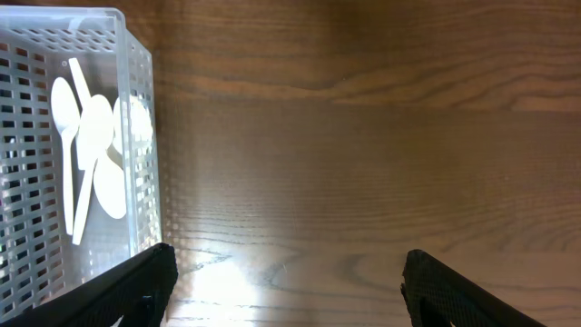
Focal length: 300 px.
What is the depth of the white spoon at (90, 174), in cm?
33.0
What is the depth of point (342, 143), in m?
0.345
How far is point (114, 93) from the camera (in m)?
0.316
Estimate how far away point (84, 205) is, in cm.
31.8
